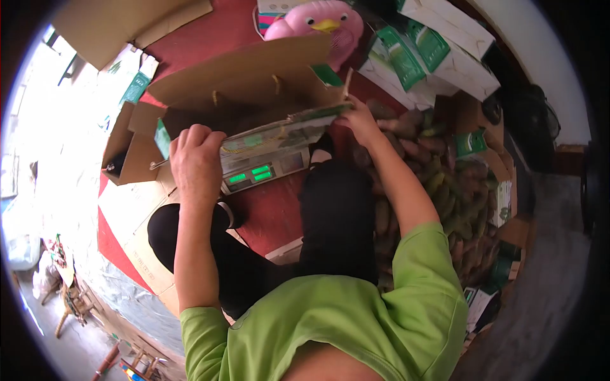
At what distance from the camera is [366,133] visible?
35.6cm

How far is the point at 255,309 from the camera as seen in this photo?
269 mm

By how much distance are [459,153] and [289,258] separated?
888 millimetres

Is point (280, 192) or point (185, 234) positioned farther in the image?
point (280, 192)

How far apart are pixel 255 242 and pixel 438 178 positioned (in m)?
0.801

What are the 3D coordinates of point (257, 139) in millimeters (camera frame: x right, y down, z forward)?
(-90, -108, 403)

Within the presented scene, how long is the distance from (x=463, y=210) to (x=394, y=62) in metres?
0.650

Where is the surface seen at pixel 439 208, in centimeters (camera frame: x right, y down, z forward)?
(55.3, 7.6, 62.2)

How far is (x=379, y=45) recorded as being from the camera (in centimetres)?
57.1

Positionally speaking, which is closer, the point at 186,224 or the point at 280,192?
the point at 186,224

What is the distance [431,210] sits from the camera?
0.283 m

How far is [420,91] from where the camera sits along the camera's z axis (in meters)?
0.581

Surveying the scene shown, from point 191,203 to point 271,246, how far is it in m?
0.543

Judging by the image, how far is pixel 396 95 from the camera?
701 mm

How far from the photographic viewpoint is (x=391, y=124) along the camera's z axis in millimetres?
682

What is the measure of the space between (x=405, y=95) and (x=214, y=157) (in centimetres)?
81.6

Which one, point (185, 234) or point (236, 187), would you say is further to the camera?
point (236, 187)

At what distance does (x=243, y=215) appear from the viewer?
710 mm

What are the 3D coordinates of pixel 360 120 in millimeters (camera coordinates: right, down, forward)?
(123, -139, 360)

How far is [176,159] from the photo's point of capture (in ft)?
0.731

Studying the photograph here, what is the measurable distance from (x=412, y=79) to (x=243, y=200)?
764mm
